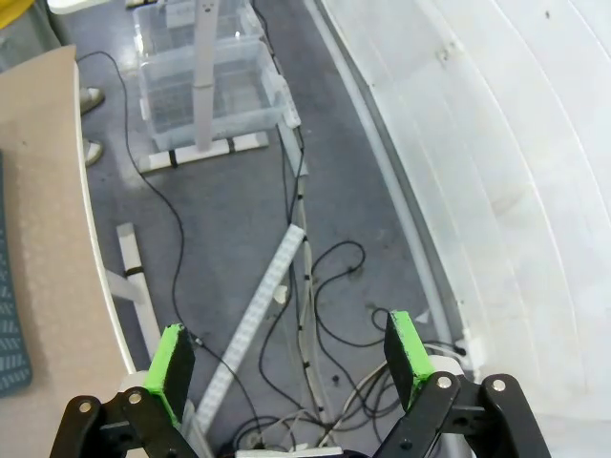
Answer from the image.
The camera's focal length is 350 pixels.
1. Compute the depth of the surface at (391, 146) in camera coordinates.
I'd estimate 140.8 cm.
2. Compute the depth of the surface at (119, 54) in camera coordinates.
I'd estimate 127.7 cm.
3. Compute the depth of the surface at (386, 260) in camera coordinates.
I'd estimate 133.4 cm.
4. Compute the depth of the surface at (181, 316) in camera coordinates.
I'd estimate 111.5 cm.
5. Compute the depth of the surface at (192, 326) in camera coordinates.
I'd estimate 111.5 cm.
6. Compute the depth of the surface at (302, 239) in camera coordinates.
I'd estimate 125.8 cm.
